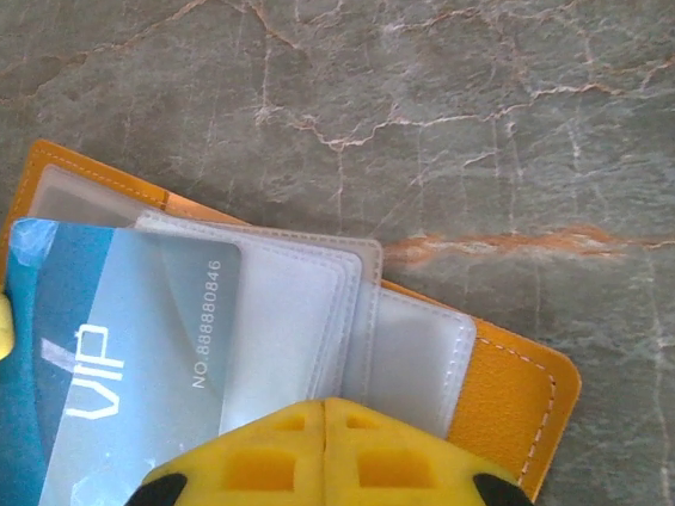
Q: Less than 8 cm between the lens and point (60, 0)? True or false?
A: false
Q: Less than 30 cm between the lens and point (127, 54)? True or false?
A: true
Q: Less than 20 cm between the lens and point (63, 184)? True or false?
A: true
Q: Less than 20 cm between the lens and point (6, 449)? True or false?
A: true
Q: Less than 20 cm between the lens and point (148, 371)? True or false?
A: true
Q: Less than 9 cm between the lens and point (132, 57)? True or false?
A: false
